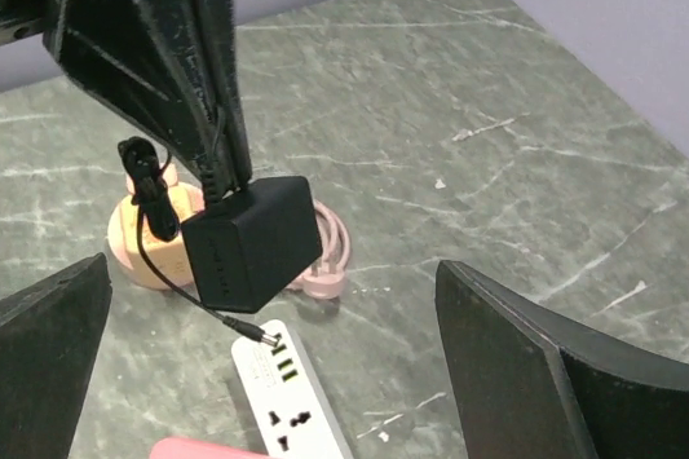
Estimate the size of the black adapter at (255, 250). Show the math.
Real span ≈ 4.1 cm
Endpoints: (240, 190), (269, 301)
Apparent span = √((269 - 240)² + (301 - 190)²) = 115 px
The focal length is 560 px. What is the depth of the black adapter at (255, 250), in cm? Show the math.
Distance from the camera = focal length × real span / apparent span = 560 × 4.1 / 115 = 20.0 cm
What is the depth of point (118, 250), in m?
0.492
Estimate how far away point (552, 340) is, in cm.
8.8
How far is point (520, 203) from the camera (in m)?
0.569
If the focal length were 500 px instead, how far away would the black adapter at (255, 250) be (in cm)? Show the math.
Distance from the camera = focal length × real span / apparent span = 500 × 4.1 / 115 = 17.8 cm
